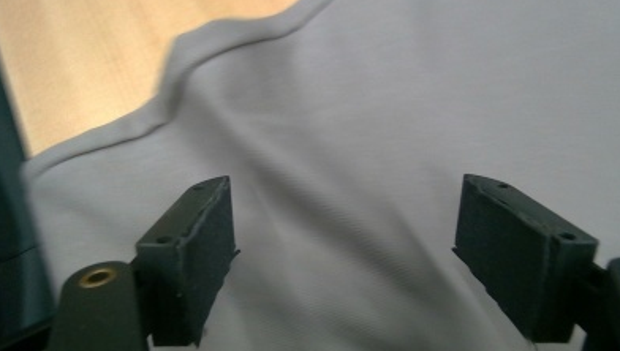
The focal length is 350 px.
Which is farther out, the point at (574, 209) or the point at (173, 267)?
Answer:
point at (574, 209)
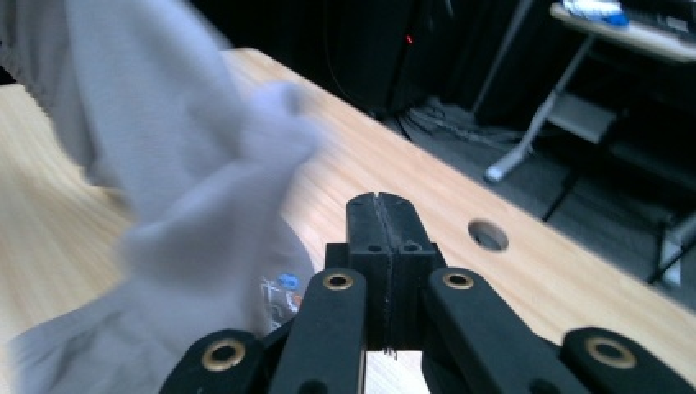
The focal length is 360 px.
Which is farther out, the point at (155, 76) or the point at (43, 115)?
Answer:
point at (43, 115)
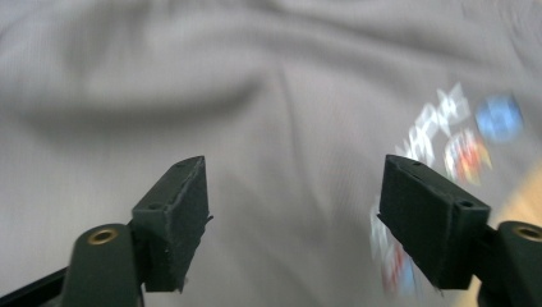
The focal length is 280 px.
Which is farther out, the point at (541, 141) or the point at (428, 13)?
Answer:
point at (428, 13)
